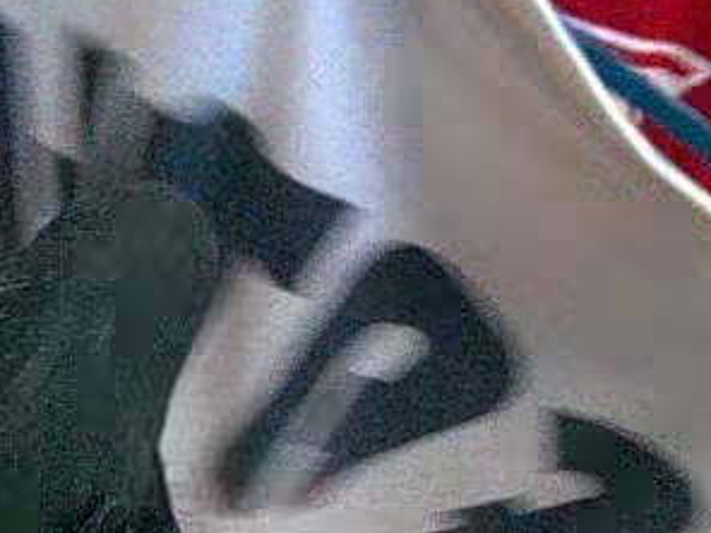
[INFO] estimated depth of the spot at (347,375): 23.1 cm
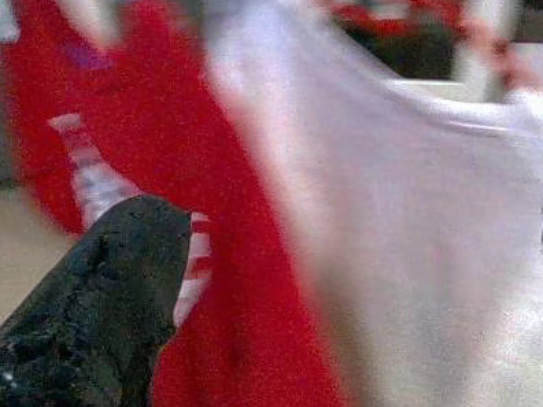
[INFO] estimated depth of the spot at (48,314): 6.7 cm
